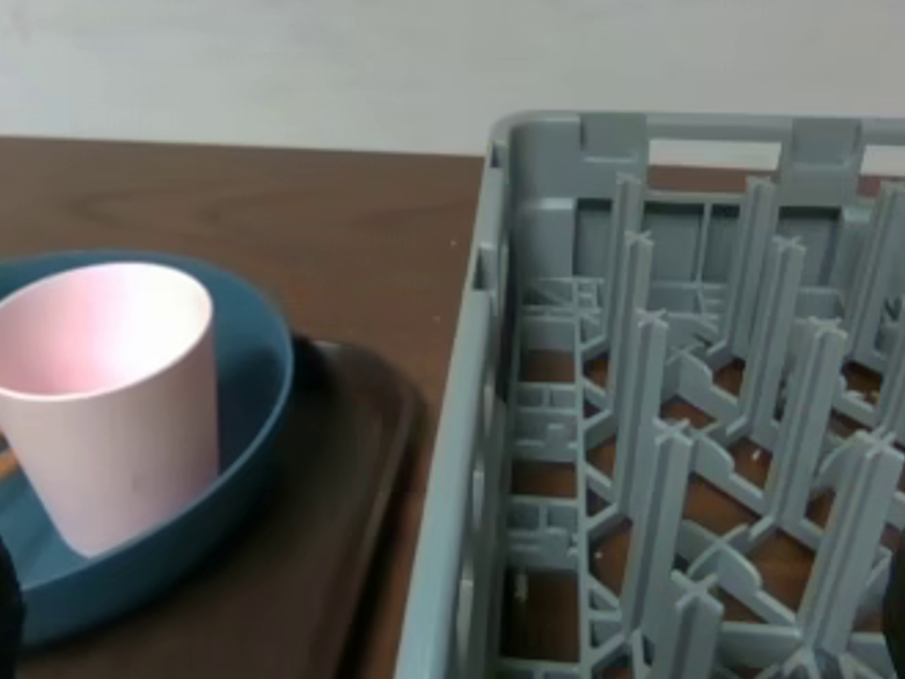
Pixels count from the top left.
- How wide does the pinkish-white cup measure? Tell me briefly.
- 68 millimetres, roughly.
- Estimate the camera's range to the pinkish-white cup. Answer in a sentence.
- The pinkish-white cup sits about 315 millimetres away.
